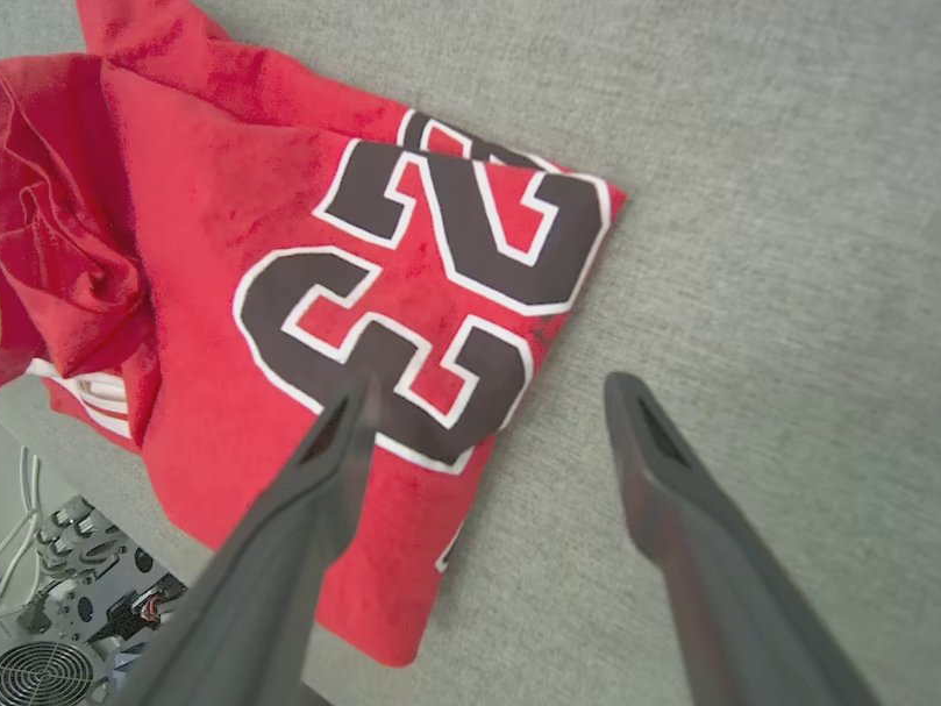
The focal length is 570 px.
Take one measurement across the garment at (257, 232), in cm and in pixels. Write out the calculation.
True span ≈ 14.5 cm
Opposite edges: (148, 469), (329, 79)
Span in pixels = √((329 − 148)² + (469 − 79)²) = 430 px
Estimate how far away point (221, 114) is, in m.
0.170
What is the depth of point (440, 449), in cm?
14.3
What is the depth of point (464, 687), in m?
0.180
